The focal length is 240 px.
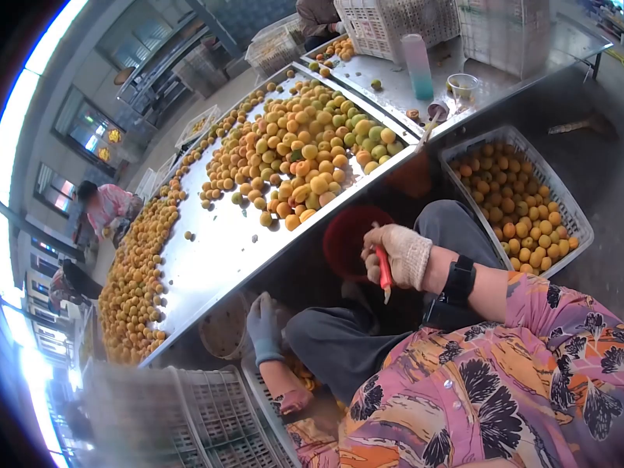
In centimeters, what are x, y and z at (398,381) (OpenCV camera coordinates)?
(10.0, 18.2, 24.0)

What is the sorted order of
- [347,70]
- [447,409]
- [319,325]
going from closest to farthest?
1. [447,409]
2. [319,325]
3. [347,70]

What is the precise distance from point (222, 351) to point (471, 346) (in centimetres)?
87.6

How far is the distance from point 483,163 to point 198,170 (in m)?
1.31

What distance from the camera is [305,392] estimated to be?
349 mm

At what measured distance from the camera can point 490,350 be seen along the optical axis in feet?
0.58

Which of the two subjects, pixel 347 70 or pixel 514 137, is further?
pixel 347 70

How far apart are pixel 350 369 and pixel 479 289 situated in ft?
0.96

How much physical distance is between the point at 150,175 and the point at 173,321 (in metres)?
2.12

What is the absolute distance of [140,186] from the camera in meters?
2.41

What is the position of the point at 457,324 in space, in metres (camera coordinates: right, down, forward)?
(0.182, 0.116, 0.250)

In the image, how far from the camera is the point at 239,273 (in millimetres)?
711

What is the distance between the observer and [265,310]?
428 millimetres

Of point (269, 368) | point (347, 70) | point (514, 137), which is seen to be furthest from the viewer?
point (347, 70)

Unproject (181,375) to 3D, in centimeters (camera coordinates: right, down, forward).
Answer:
(-39.6, 39.5, 53.0)

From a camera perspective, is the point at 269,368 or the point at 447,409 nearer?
the point at 447,409

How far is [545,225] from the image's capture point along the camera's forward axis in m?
0.45

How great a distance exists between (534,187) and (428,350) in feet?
2.34

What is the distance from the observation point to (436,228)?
0.41 meters

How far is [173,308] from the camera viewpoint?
86.0 cm

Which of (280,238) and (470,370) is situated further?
(280,238)

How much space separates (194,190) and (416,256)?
3.553 feet

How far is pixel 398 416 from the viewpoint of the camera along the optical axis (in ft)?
0.65
